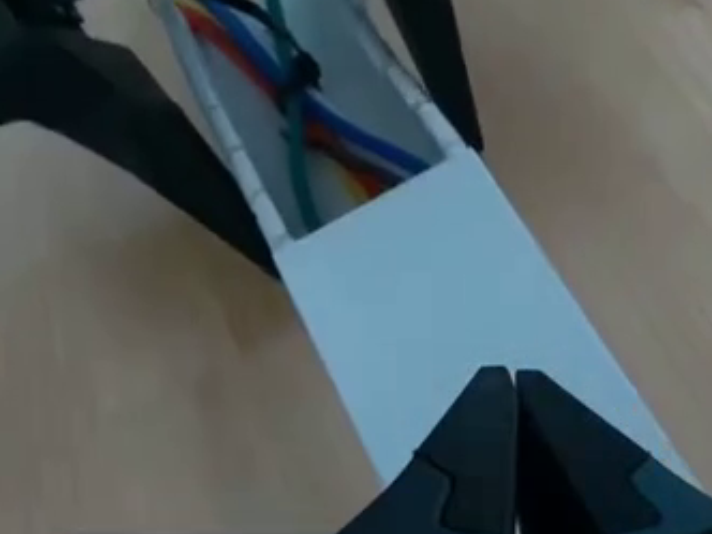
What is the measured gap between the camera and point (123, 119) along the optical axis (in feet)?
0.543

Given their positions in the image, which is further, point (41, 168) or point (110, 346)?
point (41, 168)

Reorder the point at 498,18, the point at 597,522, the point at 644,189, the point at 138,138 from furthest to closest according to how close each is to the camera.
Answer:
the point at 498,18, the point at 644,189, the point at 138,138, the point at 597,522

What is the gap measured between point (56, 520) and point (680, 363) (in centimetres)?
18.0

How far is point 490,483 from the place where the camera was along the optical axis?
67 millimetres

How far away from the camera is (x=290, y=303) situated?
0.213 meters

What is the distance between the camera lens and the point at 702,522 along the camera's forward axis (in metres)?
0.057

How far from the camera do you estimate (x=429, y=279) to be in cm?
15.0

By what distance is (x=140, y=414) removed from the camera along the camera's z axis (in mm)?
213

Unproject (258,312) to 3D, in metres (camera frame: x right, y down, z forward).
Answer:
(-0.029, 0.014, 0.215)

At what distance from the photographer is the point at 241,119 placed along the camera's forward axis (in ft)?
0.646

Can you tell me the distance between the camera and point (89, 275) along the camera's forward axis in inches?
9.26

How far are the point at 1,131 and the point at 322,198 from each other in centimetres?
14.3

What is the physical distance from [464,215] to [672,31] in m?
0.118

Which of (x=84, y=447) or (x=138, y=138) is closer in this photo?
(x=138, y=138)

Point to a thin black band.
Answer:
[299,69]

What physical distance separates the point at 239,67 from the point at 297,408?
0.099m

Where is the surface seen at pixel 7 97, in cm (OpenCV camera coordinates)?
(-7.4, -3.6, 15.9)
